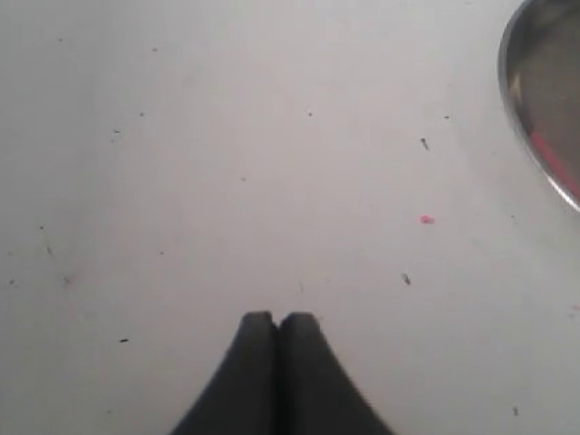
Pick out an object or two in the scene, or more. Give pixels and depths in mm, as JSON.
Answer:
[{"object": "table", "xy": [424, 218], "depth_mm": 276}]

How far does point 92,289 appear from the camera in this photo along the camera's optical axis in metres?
0.248

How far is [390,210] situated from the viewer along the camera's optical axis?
278 millimetres

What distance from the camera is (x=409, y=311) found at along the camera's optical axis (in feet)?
0.814

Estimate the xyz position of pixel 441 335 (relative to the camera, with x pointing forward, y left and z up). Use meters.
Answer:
(0.243, -0.054, -0.042)

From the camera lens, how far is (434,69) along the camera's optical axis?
33.7 centimetres

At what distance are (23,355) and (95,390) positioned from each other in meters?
0.030

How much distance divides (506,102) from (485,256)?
0.271 feet

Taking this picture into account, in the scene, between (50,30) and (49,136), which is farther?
(50,30)

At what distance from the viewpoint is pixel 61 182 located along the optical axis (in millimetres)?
281

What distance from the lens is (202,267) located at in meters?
0.256

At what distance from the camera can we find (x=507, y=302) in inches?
9.94

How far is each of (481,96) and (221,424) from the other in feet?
0.909

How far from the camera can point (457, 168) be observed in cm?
29.5

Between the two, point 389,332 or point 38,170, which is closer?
point 389,332

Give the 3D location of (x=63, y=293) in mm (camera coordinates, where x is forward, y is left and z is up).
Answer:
(247, 84, -28)

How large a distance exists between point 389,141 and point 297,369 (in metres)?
0.220

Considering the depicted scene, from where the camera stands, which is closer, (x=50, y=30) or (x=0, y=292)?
(x=0, y=292)
